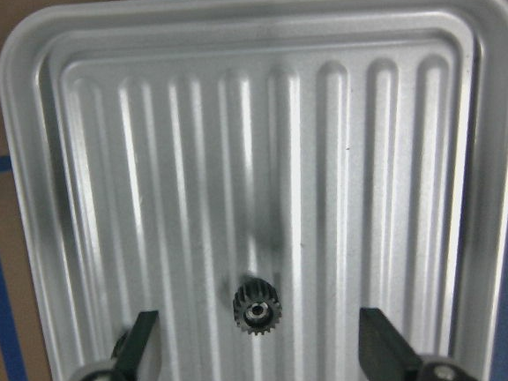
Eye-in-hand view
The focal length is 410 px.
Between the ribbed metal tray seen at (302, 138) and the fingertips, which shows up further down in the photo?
The fingertips

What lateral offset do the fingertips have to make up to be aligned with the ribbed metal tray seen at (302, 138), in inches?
0.8 inches to the right

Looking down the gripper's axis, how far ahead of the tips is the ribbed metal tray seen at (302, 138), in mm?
About 18 millimetres

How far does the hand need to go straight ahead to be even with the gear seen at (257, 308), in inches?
About 1.0 inches

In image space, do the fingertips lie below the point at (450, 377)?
No

